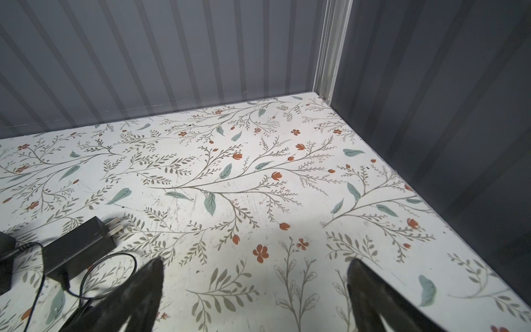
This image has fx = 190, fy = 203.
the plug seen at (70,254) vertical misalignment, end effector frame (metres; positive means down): 0.070
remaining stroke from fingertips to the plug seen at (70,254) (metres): 0.065
